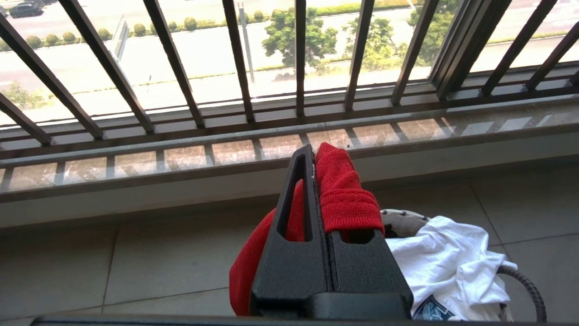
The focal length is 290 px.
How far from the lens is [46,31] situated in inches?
21.43

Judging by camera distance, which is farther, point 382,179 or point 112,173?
point 382,179

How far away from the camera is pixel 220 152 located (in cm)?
78.3

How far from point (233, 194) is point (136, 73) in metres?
0.432

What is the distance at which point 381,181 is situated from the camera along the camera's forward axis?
0.982m

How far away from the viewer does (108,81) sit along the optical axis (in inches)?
25.92

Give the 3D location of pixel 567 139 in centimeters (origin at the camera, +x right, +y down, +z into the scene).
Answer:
(87.1, -9.1, 90.9)

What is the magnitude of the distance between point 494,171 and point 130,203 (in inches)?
47.75

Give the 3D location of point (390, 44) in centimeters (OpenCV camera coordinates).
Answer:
(23.8, -29.1, 68.7)

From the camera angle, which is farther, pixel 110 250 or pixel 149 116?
pixel 110 250

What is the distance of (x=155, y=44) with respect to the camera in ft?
1.949

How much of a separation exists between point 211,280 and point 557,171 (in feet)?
4.127

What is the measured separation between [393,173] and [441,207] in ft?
0.736

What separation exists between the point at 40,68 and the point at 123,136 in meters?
0.221

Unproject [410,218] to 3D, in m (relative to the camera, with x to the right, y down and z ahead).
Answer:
(0.252, 0.105, 0.608)

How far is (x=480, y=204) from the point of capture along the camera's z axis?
99.1cm

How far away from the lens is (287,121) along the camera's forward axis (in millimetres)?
781

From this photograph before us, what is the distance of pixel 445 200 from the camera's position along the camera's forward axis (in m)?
1.006

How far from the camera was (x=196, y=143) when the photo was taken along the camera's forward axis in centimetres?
79.8

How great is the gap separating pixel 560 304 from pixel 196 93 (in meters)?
1.148

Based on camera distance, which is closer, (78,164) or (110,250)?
(78,164)
